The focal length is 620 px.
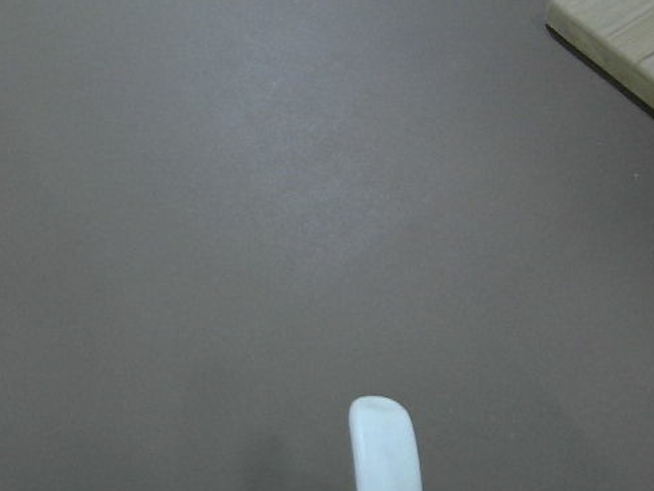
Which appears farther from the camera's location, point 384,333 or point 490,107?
point 490,107

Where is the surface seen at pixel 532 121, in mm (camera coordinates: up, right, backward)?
(64, 107, -320)

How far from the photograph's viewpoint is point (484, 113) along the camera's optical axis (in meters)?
0.326

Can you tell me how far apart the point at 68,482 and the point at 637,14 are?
35.6cm

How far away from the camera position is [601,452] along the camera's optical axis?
23.9cm

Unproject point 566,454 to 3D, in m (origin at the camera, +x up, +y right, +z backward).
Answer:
(-0.082, 0.095, -0.240)

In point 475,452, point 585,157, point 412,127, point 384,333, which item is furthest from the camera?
point 412,127

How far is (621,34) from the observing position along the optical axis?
0.320 metres

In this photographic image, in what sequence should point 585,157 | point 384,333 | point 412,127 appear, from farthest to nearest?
1. point 412,127
2. point 585,157
3. point 384,333

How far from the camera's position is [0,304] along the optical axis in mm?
302

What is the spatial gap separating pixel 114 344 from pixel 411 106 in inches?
7.58

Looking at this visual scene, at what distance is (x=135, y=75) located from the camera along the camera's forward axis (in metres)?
0.366

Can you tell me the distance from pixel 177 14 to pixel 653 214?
0.295 m

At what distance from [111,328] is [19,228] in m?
0.082

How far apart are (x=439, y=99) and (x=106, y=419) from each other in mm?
228

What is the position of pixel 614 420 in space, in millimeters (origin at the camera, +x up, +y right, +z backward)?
(-70, 116, -244)

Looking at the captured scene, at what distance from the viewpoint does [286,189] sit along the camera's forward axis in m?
0.316

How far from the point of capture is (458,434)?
248 mm

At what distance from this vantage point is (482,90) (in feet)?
1.094

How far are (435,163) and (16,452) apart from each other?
23.4cm

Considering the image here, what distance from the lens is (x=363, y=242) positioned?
29.6 centimetres

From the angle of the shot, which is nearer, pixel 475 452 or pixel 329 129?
pixel 475 452

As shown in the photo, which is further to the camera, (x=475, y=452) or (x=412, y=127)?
(x=412, y=127)
